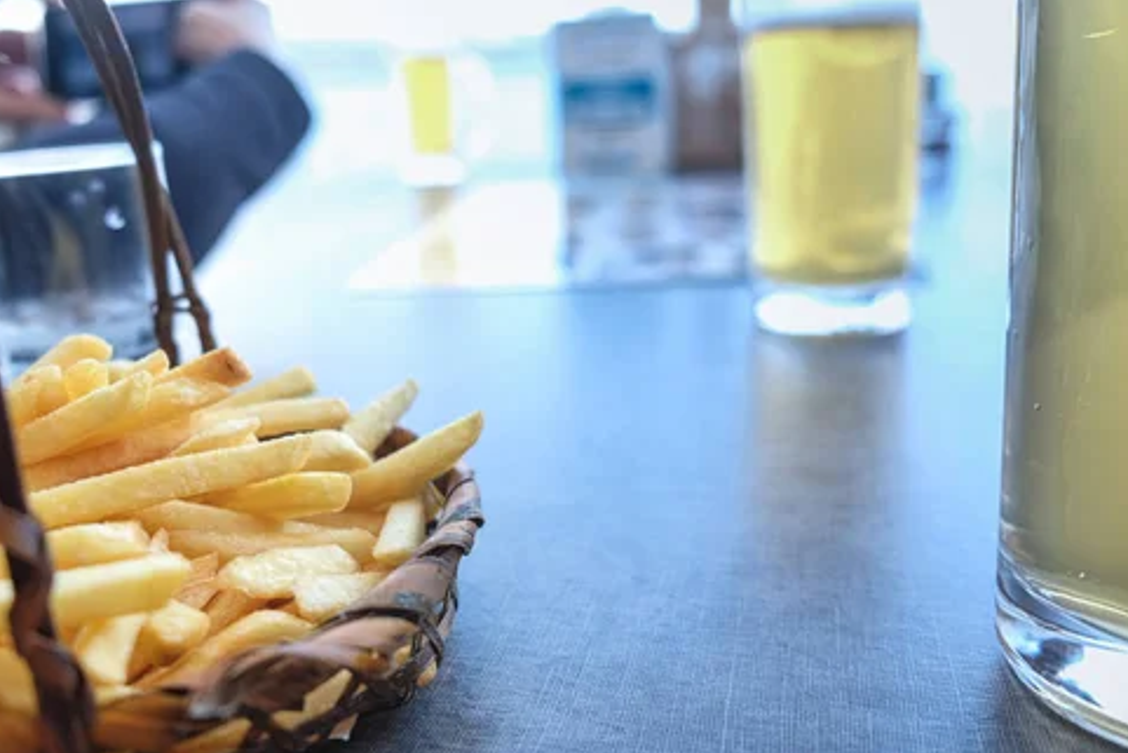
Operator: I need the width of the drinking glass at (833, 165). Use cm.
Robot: Around 7.1 cm
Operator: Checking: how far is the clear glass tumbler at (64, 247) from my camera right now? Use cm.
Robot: Around 72.9 cm
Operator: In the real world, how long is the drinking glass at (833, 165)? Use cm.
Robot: Around 13.7 cm
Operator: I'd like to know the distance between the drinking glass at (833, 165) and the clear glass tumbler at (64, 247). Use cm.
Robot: Around 31.9 cm
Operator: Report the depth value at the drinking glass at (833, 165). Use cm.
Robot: Around 77.3 cm
